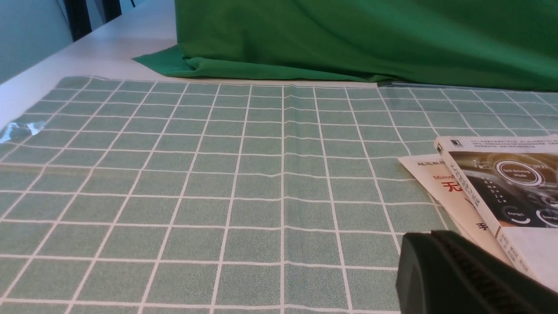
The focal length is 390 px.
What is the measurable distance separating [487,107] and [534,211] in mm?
300

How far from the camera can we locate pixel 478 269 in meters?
0.10

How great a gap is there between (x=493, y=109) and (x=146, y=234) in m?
0.48

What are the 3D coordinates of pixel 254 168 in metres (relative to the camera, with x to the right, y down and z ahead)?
(-0.024, 0.007, 0.364)

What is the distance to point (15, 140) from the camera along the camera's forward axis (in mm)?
384

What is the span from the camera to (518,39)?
21.77 inches

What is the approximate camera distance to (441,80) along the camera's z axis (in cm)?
57.2

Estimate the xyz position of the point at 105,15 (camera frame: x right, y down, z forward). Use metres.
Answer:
(-0.410, -0.343, 0.925)

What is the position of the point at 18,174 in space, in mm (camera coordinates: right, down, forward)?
(-226, 11, 341)

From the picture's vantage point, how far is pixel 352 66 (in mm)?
561

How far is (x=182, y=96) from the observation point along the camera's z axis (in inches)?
18.84

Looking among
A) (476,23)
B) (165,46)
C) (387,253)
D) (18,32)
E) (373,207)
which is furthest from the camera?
(18,32)

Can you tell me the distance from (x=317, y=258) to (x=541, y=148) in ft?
0.79

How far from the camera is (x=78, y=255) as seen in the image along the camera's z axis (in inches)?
10.65

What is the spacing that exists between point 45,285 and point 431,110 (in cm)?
44.2

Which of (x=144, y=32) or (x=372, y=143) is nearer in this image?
(x=372, y=143)

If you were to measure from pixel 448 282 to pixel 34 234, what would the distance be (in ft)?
0.95

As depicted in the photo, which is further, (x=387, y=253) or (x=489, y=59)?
(x=489, y=59)

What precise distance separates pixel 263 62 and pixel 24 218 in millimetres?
354

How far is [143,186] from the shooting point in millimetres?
335

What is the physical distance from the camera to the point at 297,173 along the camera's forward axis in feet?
1.19

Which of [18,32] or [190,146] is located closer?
[190,146]

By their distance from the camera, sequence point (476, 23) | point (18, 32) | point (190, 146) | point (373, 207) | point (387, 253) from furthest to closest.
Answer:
1. point (18, 32)
2. point (476, 23)
3. point (190, 146)
4. point (373, 207)
5. point (387, 253)
